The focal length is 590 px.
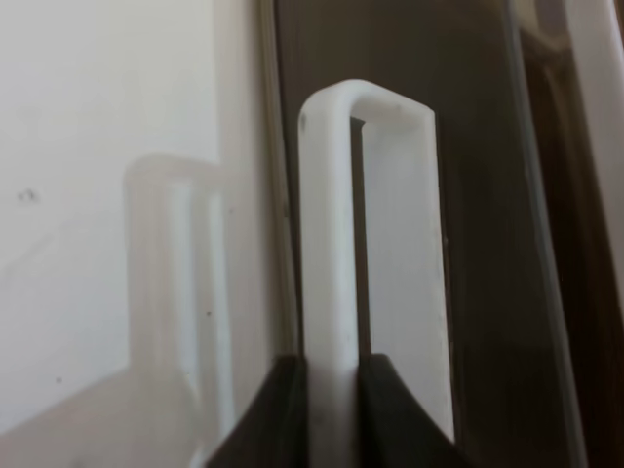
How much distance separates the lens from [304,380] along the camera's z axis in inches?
4.13

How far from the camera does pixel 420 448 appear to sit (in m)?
0.083

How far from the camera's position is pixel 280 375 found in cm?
10.5

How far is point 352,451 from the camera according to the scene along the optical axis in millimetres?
103

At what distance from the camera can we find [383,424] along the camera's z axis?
0.089 m

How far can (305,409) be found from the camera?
10.8 cm

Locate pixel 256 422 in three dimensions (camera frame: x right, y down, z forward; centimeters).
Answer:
(-0.8, 2.8, 9.0)

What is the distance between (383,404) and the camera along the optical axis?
94 millimetres

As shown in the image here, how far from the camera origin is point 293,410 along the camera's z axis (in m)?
0.094

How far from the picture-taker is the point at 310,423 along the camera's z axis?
105 millimetres
